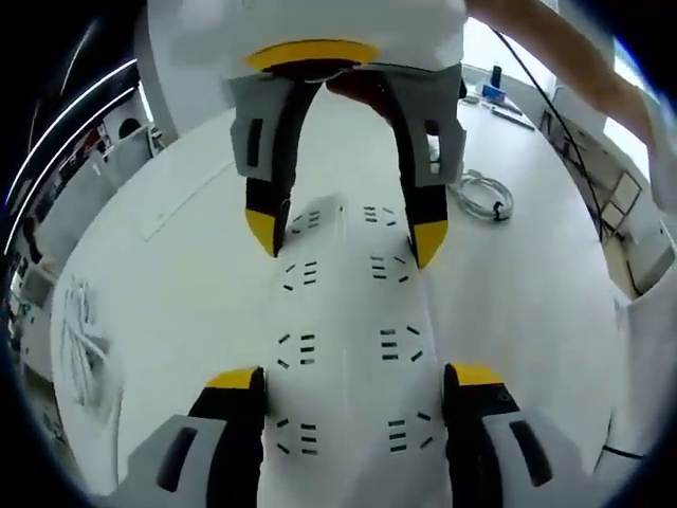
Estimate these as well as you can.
Query: please estimate depth for the point at column 360, row 414
Reply in plain English.
Result: Seen from the camera, the point at column 360, row 414 lies at a depth of 80 millimetres.
Query: Has the point at column 222, row 185 got more than 380 millimetres of space between it and the camera?
Result: nope
Query: The point at column 235, row 289 is it farther from camera than the point at column 462, row 199?
Result: nope
Query: Which object has the greater depth, the point at column 324, row 212 or the point at column 252, row 254? Reply in plain English.
Result: In this photo, of the point at column 324, row 212 and the point at column 252, row 254, the more distant one is the point at column 252, row 254.
Query: From where this photo was taken, how far away is the point at column 308, row 214? Reply in plain English.
Result: The photo places the point at column 308, row 214 at a depth of 158 millimetres.
Query: What is the direct line distance between the point at column 308, row 214 and the point at column 235, row 289? Reply in plain English.
Result: As the crow flies, the point at column 308, row 214 to the point at column 235, row 289 is 82 millimetres.
Query: How far from the point at column 462, row 199 is the point at column 324, row 212? Reply in plain English.
Result: Between the point at column 324, row 212 and the point at column 462, row 199, the distance is 139 millimetres.
